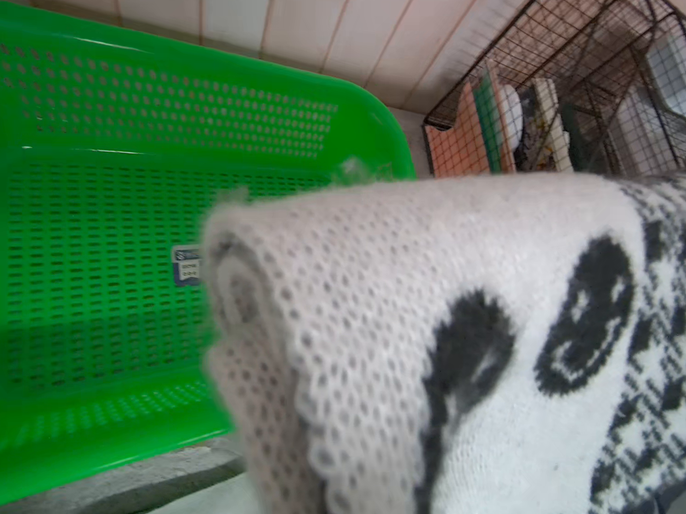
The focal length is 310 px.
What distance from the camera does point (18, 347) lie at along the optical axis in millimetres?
240

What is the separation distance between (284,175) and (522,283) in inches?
12.07

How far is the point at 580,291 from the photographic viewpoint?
0.10 m

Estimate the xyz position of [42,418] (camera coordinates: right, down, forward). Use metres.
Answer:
(-0.191, 0.098, 0.211)

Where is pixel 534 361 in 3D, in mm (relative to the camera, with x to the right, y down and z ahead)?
(66, 34, 100)

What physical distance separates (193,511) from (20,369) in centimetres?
16.0

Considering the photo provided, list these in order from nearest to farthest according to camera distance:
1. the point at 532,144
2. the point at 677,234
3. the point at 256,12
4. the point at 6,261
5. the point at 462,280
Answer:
the point at 462,280, the point at 677,234, the point at 6,261, the point at 256,12, the point at 532,144

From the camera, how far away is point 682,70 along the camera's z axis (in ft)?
1.11

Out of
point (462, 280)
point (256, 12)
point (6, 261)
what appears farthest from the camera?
point (256, 12)

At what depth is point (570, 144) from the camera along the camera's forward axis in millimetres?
414

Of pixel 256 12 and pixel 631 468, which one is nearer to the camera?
pixel 631 468

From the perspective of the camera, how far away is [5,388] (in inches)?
9.14

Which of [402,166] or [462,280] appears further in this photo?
[402,166]

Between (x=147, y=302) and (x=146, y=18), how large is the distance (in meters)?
0.27

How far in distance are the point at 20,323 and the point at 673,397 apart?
1.409ft

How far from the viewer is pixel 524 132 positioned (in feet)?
1.27

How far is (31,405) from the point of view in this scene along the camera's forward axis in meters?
0.23

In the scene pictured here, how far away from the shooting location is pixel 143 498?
24.3cm

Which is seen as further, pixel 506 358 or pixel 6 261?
pixel 6 261

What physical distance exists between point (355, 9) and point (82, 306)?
0.38 meters

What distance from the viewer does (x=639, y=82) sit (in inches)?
14.60

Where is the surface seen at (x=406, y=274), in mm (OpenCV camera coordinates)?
(15, 4, 72)

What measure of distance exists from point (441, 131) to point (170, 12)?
1.146 feet
